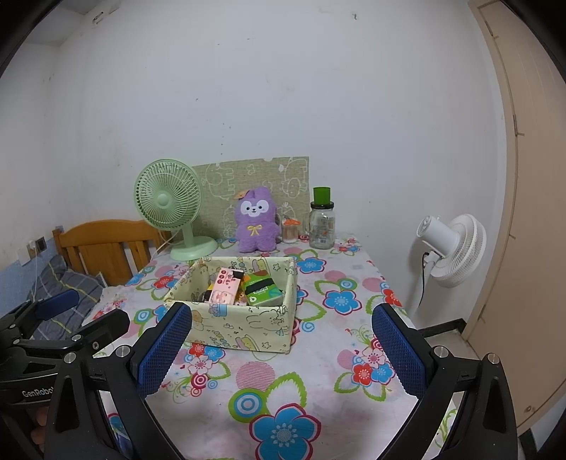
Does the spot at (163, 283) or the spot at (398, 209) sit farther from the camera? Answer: The spot at (398, 209).
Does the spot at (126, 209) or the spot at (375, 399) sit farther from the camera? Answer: The spot at (126, 209).
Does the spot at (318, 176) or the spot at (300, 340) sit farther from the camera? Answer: The spot at (318, 176).
